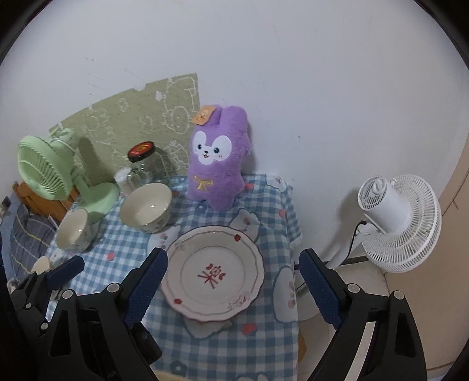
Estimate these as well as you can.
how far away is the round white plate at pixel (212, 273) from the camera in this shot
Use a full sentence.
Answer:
Seen from the camera, the round white plate at pixel (212, 273) lies at a depth of 29.9 centimetres.
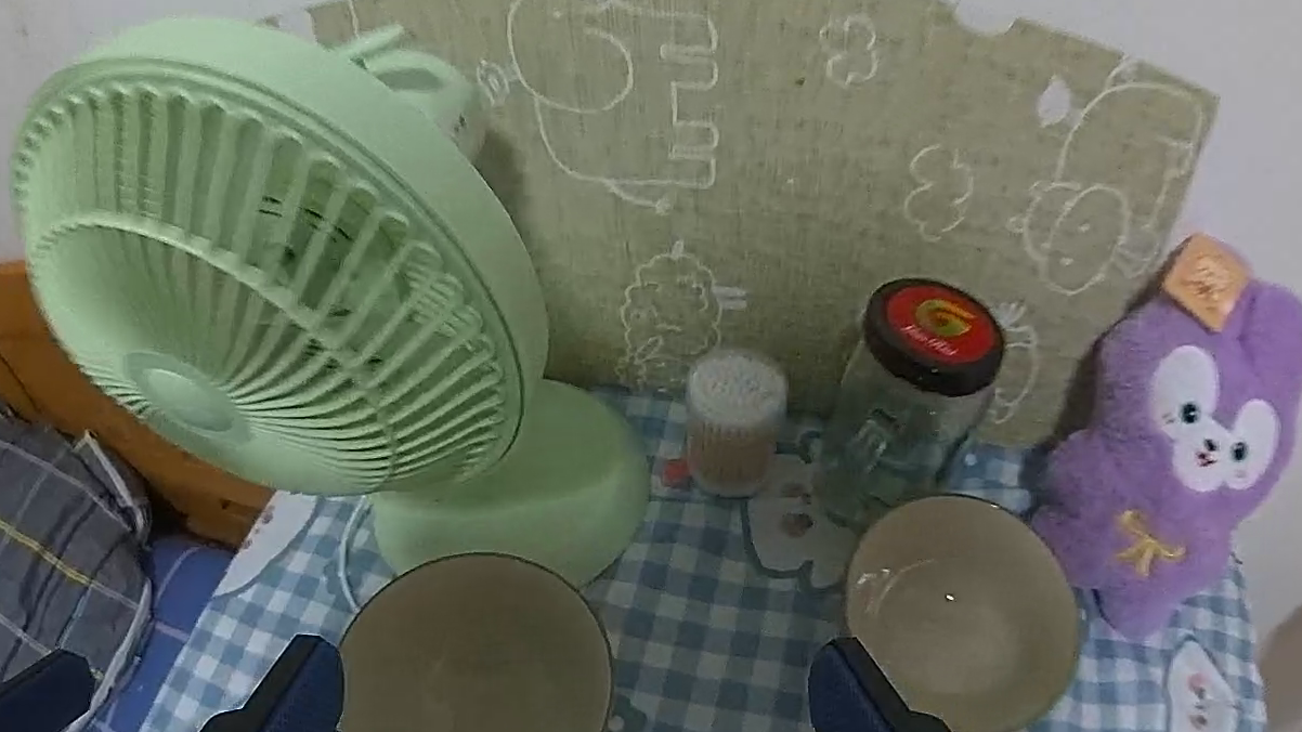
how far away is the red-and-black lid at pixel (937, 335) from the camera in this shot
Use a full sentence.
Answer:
Seen from the camera, the red-and-black lid at pixel (937, 335) lies at a depth of 27.1 centimetres.
